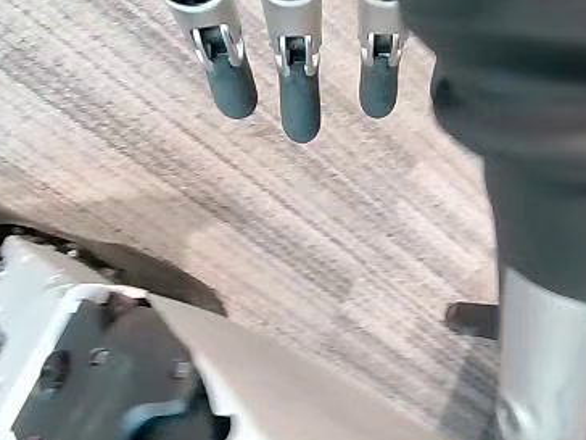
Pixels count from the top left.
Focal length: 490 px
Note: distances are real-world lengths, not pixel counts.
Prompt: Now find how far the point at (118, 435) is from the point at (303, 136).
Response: ~11.8 cm

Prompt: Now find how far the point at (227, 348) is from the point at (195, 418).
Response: ~2.3 cm

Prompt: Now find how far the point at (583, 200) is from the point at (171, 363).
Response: ~8.9 cm

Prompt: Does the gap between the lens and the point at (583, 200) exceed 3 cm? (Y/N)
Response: Y

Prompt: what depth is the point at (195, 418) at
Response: Depth: 9.7 cm.

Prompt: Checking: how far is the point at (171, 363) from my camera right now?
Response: 10.8 cm.

